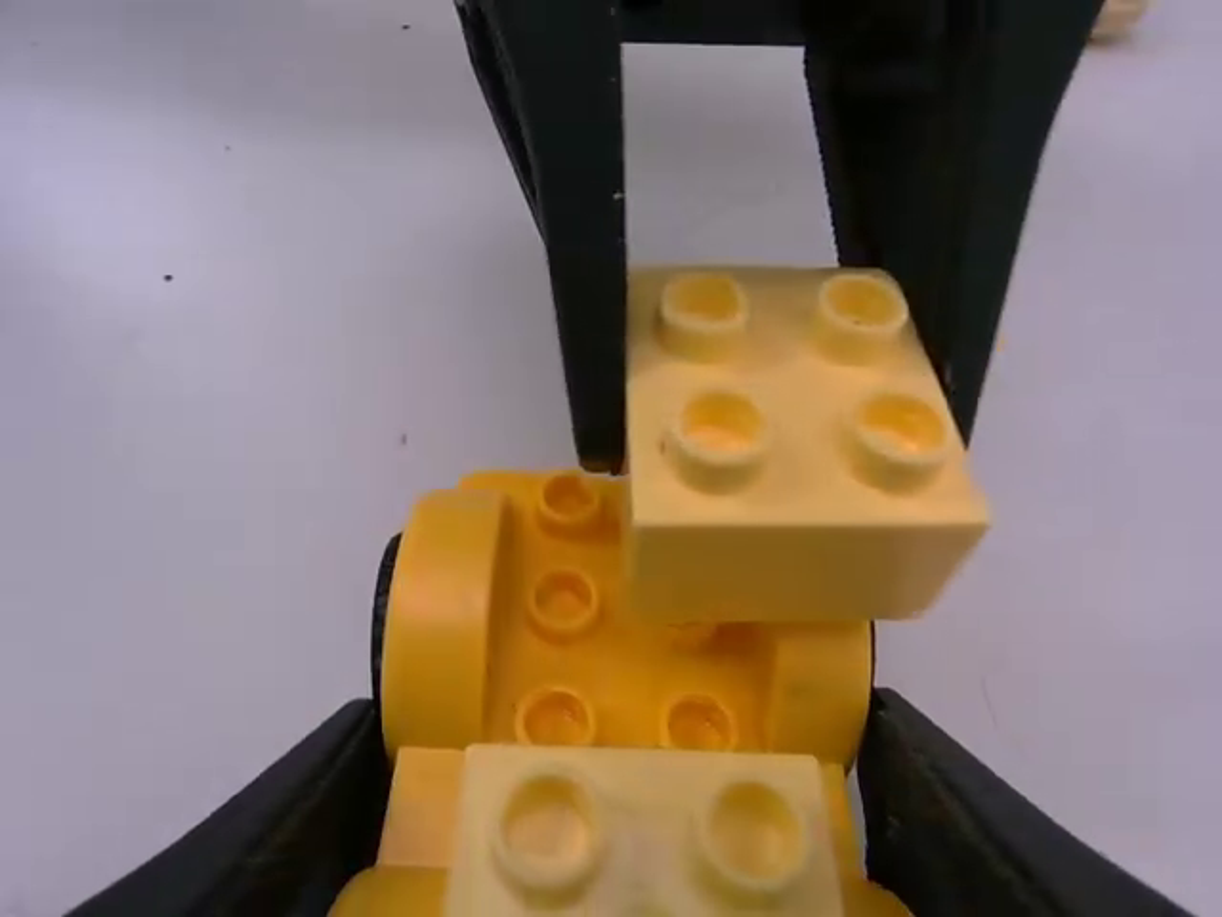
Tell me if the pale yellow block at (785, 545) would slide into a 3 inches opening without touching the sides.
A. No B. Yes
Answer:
B
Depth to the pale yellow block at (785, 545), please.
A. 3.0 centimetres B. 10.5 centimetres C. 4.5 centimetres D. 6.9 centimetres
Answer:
D
